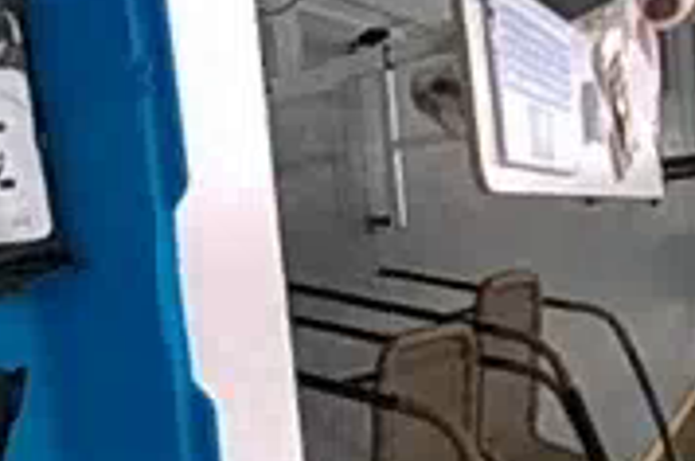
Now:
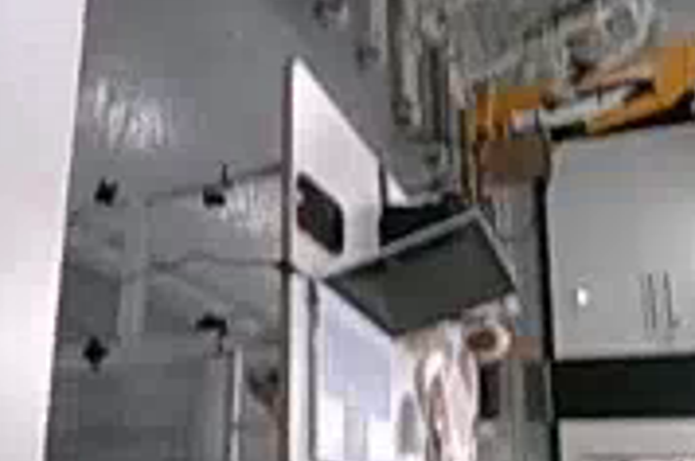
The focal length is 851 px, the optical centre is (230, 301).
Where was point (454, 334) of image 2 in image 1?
[632, 4]
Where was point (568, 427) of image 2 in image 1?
out of view
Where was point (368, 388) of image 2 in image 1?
[548, 79]
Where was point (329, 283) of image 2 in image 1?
out of view
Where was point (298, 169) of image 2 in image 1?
out of view
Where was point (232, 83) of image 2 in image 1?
out of view
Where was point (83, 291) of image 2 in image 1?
hidden
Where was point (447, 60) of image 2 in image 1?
out of view
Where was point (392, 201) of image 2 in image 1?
out of view
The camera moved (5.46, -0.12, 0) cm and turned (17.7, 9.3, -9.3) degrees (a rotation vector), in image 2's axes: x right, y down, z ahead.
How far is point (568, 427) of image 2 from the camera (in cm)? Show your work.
Match in image 1: out of view, so can't triangulate
Depth ~ 741.7 cm
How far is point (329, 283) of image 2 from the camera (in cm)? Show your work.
Match in image 1: out of view, so can't triangulate
Depth ~ 116.6 cm
